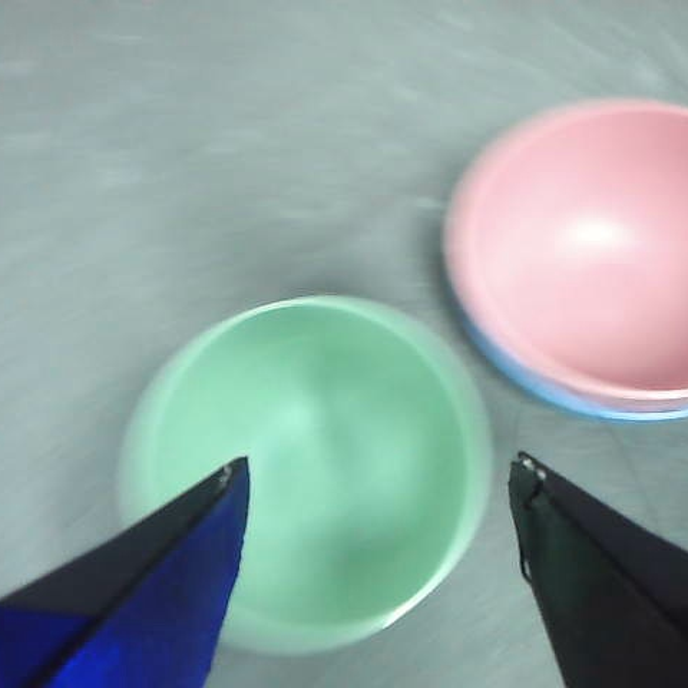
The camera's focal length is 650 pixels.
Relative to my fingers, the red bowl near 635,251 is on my right.
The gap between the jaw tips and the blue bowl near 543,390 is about 20.7cm.
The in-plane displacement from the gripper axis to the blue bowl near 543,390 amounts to 7.7cm to the right and 6.0cm down.
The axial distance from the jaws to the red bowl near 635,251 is 25.3cm.
